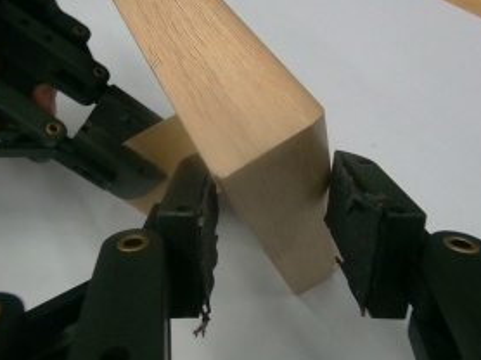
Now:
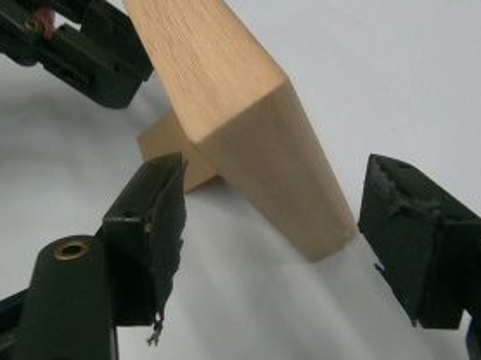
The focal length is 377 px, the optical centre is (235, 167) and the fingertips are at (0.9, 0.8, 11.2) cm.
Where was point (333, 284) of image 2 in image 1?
[319, 311]
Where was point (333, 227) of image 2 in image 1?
[325, 260]
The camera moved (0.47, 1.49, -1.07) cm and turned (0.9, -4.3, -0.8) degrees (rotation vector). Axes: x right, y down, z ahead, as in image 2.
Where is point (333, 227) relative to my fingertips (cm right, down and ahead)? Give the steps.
Match in image 1: (325, 260)
Lens distortion: small
Without the rotation = (325, 260) rotated by (-0.9, 4.3, 0.8) degrees = (355, 270)
Parallax in y = 270 - 227 = 43 px
Pixels from centre = 270 - 167 = 103 px
Depth = (focal length * move down - pixels from centre * move ahead) / parallax = (377 * 1.49 - 103 * (-1.07)) / 43 = (561.73 - (-110.21)) / 43 = 671.94 / 43 = 15.6 cm
Right of the camera = (x - centre x) * depth / focal length = (333 - 235) * 15.6 / 377 = 4.1 cm
Down from the camera = (y - centre y) * depth / focal length = (227 - 167) * 15.6 / 377 = 2.5 cm
Offset = (right, down, depth) - fingertips = (4.1, 2.5, 15.6) - (0.9, 0.8, 11.2) = (3.2, 1.7, 4.4) cm
Is that point where the fingertips would close? no
